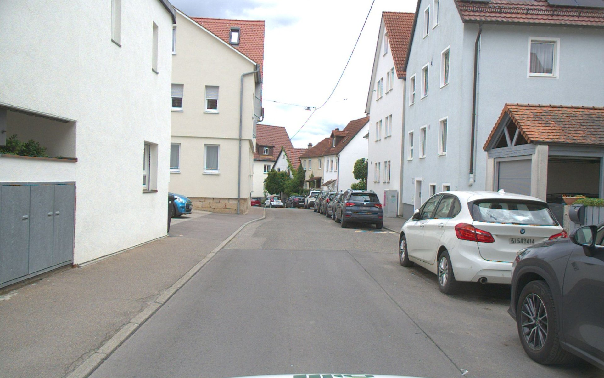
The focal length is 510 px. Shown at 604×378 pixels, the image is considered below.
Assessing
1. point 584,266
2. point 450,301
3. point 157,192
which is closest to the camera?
point 584,266

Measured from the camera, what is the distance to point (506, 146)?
54.2 ft

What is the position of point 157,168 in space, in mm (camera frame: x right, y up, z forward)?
(-3774, 429, 12819)

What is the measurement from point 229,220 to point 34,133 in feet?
45.8

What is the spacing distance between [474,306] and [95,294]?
5129 millimetres

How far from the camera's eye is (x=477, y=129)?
19.1 m

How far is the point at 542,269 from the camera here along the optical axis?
475cm

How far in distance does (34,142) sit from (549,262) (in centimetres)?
746

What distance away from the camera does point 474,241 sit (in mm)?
7315

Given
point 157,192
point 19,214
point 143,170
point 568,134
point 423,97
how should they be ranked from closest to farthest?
point 19,214, point 143,170, point 157,192, point 568,134, point 423,97

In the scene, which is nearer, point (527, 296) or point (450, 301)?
point (527, 296)

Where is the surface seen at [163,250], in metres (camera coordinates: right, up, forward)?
(-3.16, -1.34, 11.18)

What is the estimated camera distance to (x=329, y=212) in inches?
1119

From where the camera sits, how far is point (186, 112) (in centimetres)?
2631

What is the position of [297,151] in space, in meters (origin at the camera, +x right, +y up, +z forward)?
(-1.48, 4.92, 75.54)

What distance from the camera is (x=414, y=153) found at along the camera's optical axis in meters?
25.9

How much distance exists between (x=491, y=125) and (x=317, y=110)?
20.3 m

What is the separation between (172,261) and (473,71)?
13.9 m

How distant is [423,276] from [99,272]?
5.60 metres

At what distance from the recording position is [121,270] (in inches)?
337

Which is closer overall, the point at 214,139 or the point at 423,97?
the point at 423,97

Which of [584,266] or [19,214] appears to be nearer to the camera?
[584,266]

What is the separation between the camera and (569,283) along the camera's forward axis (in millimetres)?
4211
